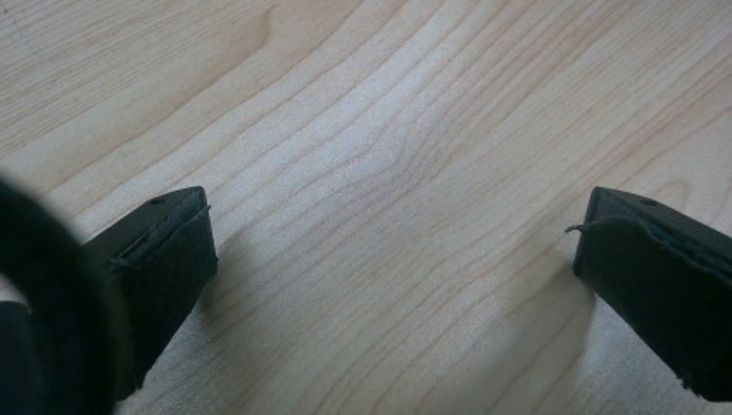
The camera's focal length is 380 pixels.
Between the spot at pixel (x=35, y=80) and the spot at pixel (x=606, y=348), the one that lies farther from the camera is the spot at pixel (x=35, y=80).
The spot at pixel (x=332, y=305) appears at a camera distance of 93 millimeters.
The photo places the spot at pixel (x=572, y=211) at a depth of 103 millimeters.
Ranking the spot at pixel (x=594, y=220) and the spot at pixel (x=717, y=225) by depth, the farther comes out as the spot at pixel (x=717, y=225).
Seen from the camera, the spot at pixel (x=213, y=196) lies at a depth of 104 millimeters.
